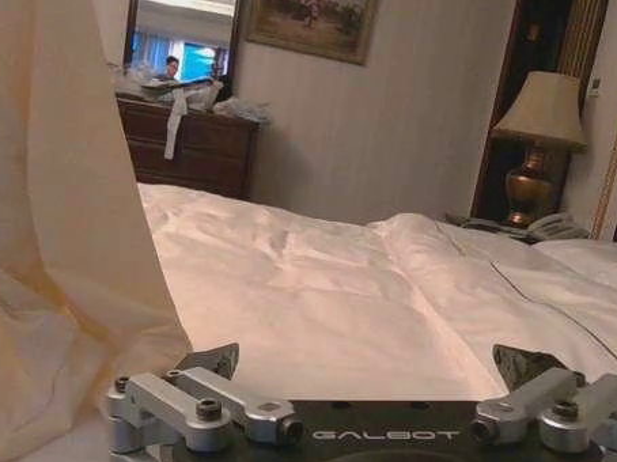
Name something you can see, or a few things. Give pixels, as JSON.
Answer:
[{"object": "shirt", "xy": [22, 200]}]

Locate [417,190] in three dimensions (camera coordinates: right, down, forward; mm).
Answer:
(799, -292, 3846)

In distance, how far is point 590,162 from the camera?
239.5 cm

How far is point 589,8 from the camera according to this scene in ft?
8.460

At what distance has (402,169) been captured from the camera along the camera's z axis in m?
3.811

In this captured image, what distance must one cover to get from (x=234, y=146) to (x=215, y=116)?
205mm

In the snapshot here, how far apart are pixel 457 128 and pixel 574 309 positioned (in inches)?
123.44

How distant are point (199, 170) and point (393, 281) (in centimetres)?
239.8

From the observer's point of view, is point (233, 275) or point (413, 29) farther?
point (413, 29)

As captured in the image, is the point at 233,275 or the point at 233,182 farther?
the point at 233,182

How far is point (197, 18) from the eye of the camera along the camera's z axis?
351.9 centimetres

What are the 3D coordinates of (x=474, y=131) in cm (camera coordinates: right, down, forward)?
(120.2, -72.2, 377.3)

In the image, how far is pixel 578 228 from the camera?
7.166 ft

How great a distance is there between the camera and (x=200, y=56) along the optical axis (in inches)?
140.49

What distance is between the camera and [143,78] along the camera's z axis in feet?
10.800

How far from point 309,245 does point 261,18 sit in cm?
271.0

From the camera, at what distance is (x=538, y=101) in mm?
2344

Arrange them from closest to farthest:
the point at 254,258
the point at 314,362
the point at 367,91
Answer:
the point at 314,362 < the point at 254,258 < the point at 367,91
